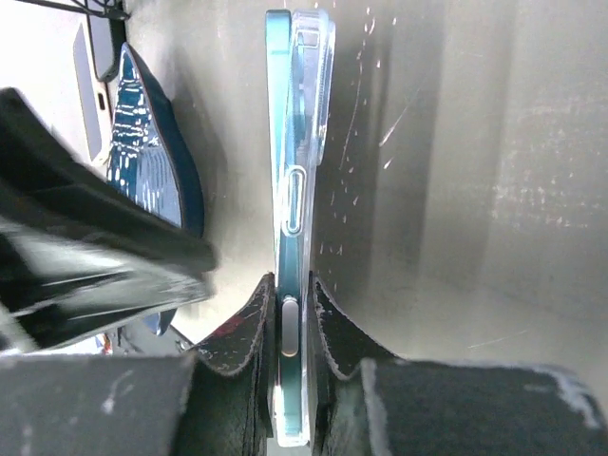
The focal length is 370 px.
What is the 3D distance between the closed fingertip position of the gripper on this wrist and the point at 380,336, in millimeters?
49

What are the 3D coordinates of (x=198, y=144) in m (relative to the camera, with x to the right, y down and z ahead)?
(-0.076, -0.062, 0.266)

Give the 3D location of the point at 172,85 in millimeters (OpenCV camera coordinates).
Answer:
(-101, -112, 285)

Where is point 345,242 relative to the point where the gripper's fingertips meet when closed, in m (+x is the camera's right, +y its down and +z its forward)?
(0.023, -0.015, 0.024)

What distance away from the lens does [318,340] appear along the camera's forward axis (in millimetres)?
85

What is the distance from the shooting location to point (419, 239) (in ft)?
0.47

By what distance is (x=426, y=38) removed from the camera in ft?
0.43

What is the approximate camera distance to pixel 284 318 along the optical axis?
0.10 m

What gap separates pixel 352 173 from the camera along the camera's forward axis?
16.5 centimetres

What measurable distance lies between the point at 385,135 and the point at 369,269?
0.06m

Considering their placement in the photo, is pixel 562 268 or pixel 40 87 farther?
pixel 40 87

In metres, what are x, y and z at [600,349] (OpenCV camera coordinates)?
(0.085, 0.034, 0.105)

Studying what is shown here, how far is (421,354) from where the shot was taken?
0.491 feet

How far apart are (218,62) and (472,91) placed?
0.17 m

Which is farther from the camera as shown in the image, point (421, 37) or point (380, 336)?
point (380, 336)

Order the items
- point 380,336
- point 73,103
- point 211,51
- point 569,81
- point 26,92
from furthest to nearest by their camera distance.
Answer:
1. point 26,92
2. point 73,103
3. point 211,51
4. point 380,336
5. point 569,81

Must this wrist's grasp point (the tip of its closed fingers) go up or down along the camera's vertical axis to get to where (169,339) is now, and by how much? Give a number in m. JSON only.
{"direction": "down", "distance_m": 0.081}

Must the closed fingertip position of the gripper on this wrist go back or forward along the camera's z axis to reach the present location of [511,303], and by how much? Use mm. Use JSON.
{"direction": "back", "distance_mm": 27}

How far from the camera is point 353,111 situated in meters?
0.16

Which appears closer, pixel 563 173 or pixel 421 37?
pixel 563 173

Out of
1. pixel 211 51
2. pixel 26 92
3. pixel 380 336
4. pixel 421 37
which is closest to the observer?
pixel 421 37

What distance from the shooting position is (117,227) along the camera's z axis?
172 mm

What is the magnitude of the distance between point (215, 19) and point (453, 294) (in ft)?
0.70

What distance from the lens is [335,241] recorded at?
0.18m

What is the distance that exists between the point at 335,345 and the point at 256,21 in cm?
18.7

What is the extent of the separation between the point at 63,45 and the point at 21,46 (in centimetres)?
19.4

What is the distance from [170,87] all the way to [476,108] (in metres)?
0.24
